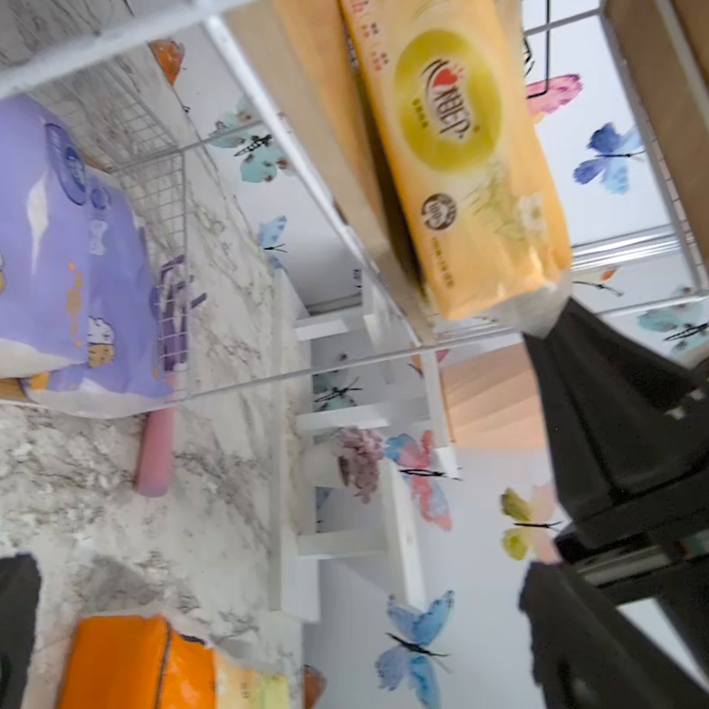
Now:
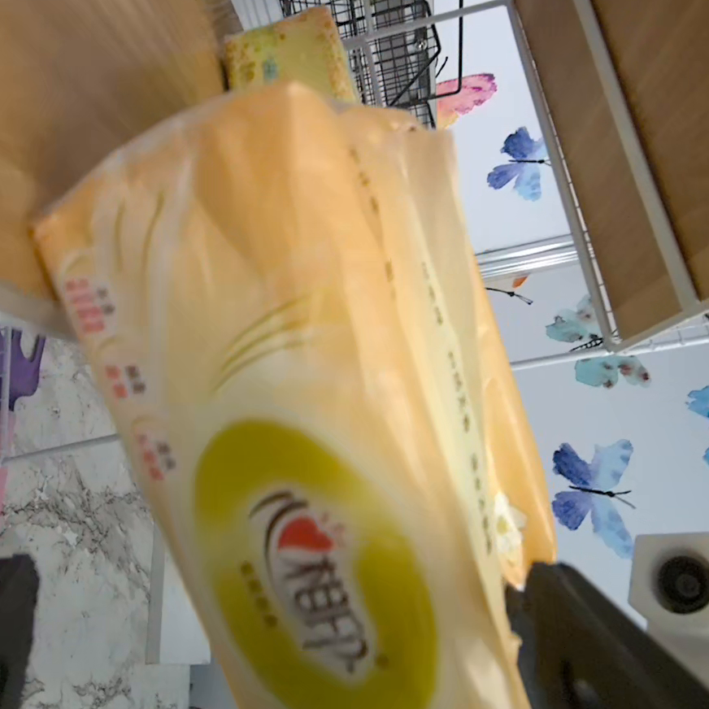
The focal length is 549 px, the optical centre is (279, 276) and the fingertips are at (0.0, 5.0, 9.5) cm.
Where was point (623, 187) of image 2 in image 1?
[708, 157]
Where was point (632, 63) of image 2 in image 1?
out of view
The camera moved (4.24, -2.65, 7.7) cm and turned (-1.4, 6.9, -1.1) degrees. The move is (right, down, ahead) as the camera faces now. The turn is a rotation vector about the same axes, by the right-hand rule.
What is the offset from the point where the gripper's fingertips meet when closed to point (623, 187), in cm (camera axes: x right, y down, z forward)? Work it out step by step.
Match in image 1: (708, 157)
Lens distortion: small, but non-square pixels can throw off triangulation
Estimated depth ≈ 23.5 cm
Right of the camera ≈ 14.7 cm
Down from the camera ≈ -3.6 cm
From the fingertips = (right, down, depth) - fingertips = (14.7, -3.6, 23.5) - (0.0, 5.0, 9.5) = (14.7, -8.6, 14.0) cm
Between the fingers? no
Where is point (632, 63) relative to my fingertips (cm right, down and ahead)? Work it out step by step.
Match in image 1: out of view, so can't triangulate
Estimated depth ≈ 21.3 cm
Right of the camera ≈ 13.7 cm
Down from the camera ≈ -7.8 cm
From the fingertips = (right, down, depth) - fingertips = (13.7, -7.8, 21.3) - (0.0, 5.0, 9.5) = (13.7, -12.8, 11.8) cm
Between the fingers? no
